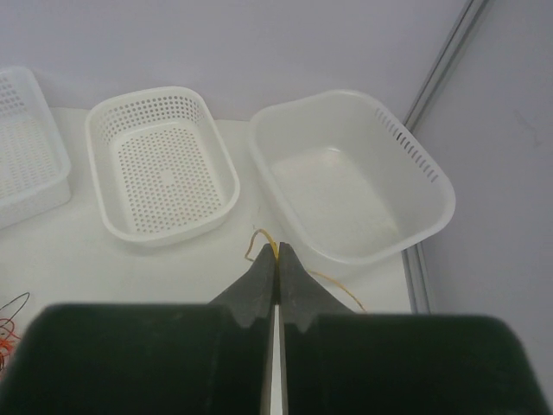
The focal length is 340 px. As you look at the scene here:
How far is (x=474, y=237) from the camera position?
0.557 metres

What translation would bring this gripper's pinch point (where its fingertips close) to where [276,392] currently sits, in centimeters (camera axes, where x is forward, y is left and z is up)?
(36.6, 0.1, -25.9)

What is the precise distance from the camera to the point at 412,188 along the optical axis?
0.639 metres

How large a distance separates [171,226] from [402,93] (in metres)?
0.581

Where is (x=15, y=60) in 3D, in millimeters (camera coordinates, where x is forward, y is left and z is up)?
(702, 551, 317)

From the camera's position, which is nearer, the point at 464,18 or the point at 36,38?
the point at 464,18

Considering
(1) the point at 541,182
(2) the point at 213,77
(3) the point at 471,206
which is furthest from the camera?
(2) the point at 213,77

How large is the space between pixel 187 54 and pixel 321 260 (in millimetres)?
497

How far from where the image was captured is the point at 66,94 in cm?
77.5

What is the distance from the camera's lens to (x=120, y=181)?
2.279ft

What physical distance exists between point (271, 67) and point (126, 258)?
1.570ft

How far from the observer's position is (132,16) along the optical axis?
0.619 metres

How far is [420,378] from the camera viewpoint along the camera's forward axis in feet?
0.098

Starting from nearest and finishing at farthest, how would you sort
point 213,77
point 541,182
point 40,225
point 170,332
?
1. point 170,332
2. point 541,182
3. point 40,225
4. point 213,77

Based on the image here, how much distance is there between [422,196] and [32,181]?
76.6 centimetres

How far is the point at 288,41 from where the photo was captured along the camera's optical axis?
65.7 cm

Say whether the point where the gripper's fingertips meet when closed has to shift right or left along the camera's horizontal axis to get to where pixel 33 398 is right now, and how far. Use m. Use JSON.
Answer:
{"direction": "left", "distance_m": 0.020}

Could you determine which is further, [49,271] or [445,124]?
[445,124]

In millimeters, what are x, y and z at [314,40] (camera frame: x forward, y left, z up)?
(654, -73, 335)

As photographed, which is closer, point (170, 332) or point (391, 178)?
point (170, 332)

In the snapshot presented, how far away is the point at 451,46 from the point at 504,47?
0.463 feet

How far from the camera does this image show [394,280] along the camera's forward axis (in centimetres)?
63.7

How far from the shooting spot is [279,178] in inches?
29.06

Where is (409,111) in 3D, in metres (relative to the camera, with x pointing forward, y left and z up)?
(0.800, -0.316, 0.241)

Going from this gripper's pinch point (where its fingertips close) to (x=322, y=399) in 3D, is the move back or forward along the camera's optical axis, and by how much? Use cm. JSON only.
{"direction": "back", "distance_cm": 11.8}

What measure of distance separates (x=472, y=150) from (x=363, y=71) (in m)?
0.279

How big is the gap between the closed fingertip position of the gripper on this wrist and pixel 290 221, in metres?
0.361
